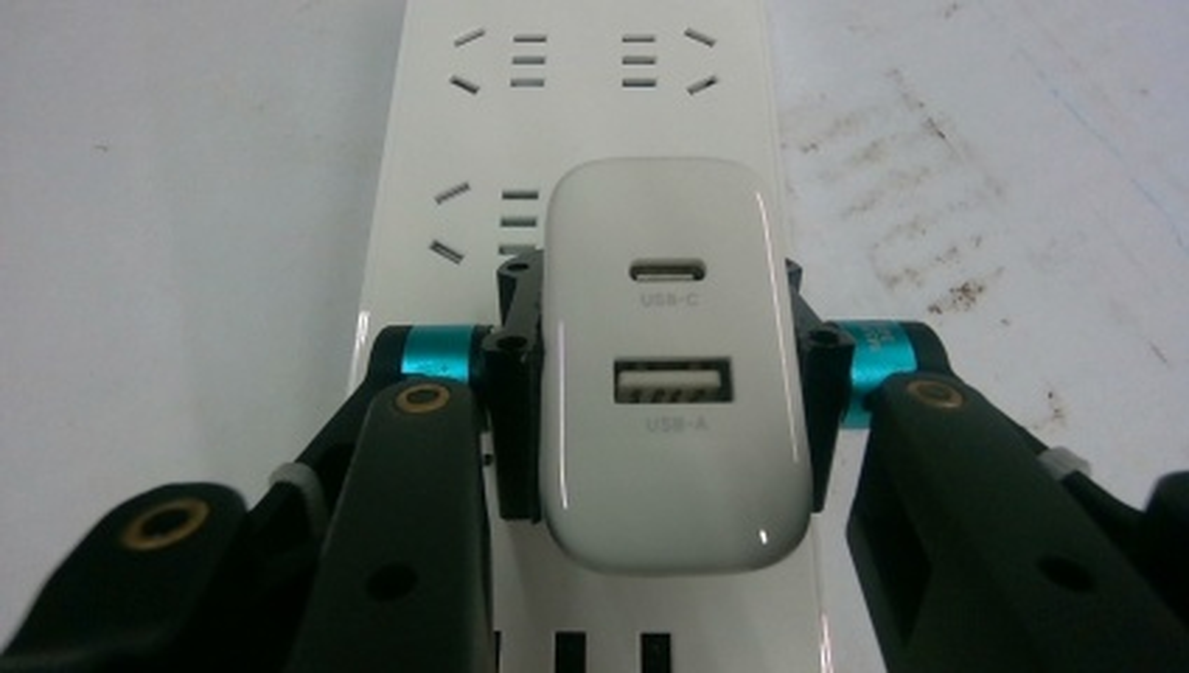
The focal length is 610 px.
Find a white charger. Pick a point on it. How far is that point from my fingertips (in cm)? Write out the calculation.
Where the fingertips would meet: at (642, 371), depth ≈ 11.2 cm
White charger: at (674, 447), depth ≈ 7.7 cm
Forward = object depth - fingertip depth = 7.7 - 11.2 = -3.5 cm
Right of the fingertips ≈ 0.1 cm
Down from the fingertips ≈ 0.8 cm
Total distance = √(forward² + right² + down²) = √((-3.5)² + 0.1² + 0.8²) = 3.6 cm
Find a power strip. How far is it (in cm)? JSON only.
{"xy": [548, 85], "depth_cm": 13.8}
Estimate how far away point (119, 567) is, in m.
0.051
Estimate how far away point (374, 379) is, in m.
0.087
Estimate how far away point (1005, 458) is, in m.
0.064
